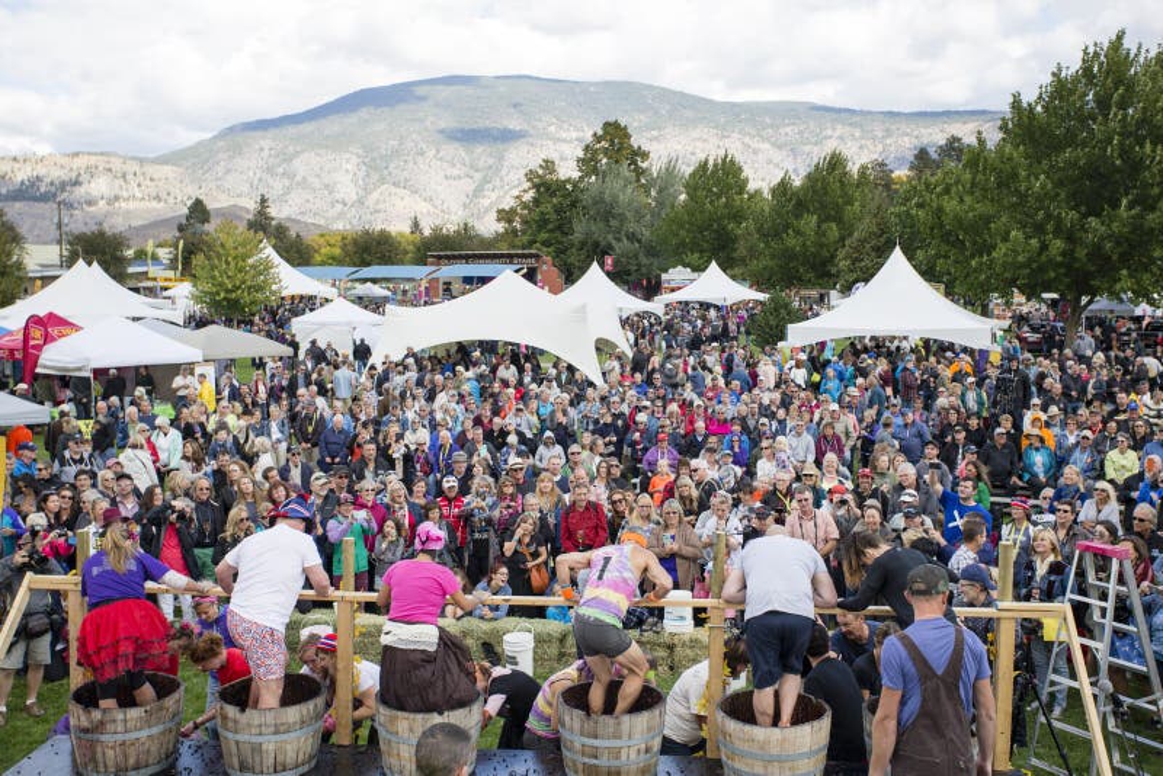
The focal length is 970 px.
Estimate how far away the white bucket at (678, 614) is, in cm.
820.3
